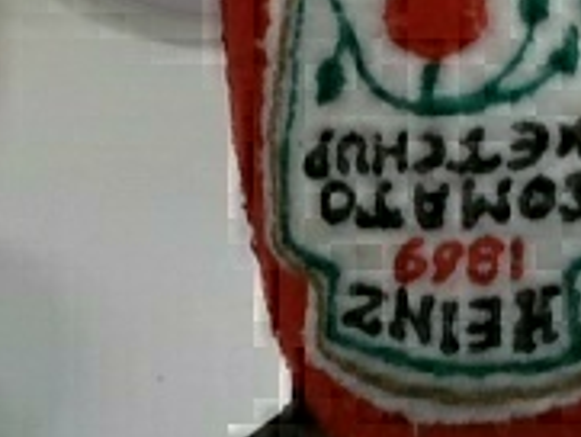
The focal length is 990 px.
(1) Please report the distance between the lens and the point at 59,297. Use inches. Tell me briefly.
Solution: The camera depth at the point at 59,297 is 19.4 inches.
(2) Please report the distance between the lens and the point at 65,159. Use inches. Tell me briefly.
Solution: The camera depth at the point at 65,159 is 19.5 inches.
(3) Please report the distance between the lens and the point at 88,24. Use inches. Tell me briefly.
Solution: The camera depth at the point at 88,24 is 19.5 inches.
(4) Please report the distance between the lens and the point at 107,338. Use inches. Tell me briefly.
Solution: The camera depth at the point at 107,338 is 19.3 inches.
